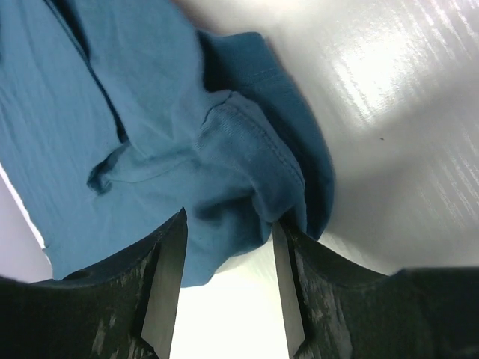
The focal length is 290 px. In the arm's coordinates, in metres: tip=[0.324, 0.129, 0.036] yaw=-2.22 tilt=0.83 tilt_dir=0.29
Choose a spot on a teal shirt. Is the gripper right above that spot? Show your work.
Teal shirt: at (225, 165)
Going straight down, the gripper lands at: (239, 214)
Gap right in the picture ≈ -0.005 m
Gap up in the picture ≈ 0.028 m
Picture right, in the arm's axes = (cos(yaw), sin(yaw)) = (cos(-2.22), sin(-2.22)) = (-0.605, -0.797)
Picture up, in the arm's axes = (-sin(yaw), cos(yaw)) = (0.797, -0.605)
Move = gap right · picture right + gap up · picture up = -0.005 · (-0.605, -0.797) + 0.028 · (0.797, -0.605) = (0.025, -0.013) m
New position = tip + move = (0.324, 0.129) + (0.025, -0.013) = (0.349, 0.116) m
Distance to move = √(0.025² + (-0.013)²) = 0.028 m
Lined up (within 0.02 m)? 0.028 ≥ 0.02, so no
